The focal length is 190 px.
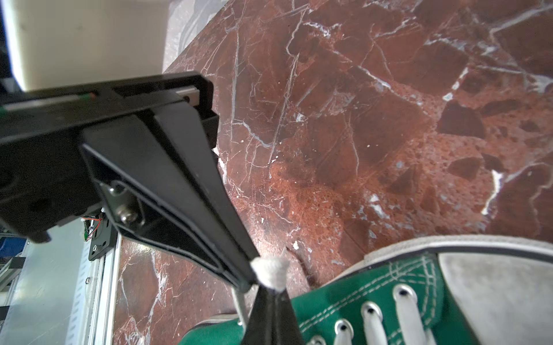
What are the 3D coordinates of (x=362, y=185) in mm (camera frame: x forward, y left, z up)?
(157, -75, -8)

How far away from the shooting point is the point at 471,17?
0.507ft

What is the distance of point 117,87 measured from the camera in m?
0.087

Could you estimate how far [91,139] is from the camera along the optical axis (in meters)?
0.067

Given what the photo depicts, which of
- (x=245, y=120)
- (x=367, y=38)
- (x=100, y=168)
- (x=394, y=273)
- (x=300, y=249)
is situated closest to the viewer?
(x=100, y=168)

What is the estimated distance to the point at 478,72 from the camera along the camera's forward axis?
0.141m

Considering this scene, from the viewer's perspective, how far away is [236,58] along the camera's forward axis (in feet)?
1.052

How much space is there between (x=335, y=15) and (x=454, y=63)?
5.68 inches

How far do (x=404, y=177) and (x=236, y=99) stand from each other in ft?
0.757

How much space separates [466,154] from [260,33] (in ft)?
0.992

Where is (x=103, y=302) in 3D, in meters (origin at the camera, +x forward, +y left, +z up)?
(0.293, 0.249, -0.181)

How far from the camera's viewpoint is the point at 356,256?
144mm

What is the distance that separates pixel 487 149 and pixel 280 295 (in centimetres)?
15.5

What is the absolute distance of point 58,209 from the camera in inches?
3.41

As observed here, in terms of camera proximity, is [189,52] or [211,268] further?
[189,52]

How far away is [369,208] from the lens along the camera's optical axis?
0.490 feet

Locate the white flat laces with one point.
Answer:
[271, 272]

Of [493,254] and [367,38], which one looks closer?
[493,254]
